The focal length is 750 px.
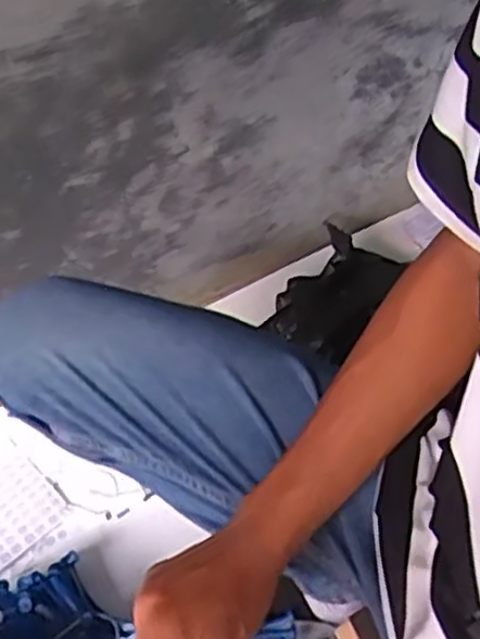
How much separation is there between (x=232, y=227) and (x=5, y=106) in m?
0.32

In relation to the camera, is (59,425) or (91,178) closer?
(59,425)

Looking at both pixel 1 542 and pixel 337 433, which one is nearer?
pixel 337 433

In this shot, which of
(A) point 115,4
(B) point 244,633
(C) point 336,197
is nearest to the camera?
(B) point 244,633

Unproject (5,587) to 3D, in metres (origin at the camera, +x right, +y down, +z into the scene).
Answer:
(-0.218, 0.250, 0.741)

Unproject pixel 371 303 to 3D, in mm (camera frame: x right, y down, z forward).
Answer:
(144, -18, 808)

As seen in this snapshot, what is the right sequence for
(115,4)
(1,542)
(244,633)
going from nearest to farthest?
(244,633) < (115,4) < (1,542)

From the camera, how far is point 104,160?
700mm

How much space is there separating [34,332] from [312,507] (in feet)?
0.75

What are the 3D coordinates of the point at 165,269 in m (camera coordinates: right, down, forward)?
(-0.083, -0.057, 0.854)

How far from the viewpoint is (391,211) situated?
3.190 ft

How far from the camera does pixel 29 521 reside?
798mm

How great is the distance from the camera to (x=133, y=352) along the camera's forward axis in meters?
0.55

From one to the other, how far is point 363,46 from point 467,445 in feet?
1.66

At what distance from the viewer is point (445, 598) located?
0.43 m

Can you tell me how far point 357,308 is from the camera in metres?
0.81

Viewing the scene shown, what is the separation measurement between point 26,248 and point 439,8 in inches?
19.58

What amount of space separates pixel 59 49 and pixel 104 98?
65mm

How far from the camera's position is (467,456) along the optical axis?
0.40 metres

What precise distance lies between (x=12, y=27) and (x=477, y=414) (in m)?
0.44

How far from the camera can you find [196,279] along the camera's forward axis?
0.89 meters

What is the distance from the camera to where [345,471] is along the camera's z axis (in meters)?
0.50

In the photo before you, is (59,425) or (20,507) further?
(20,507)
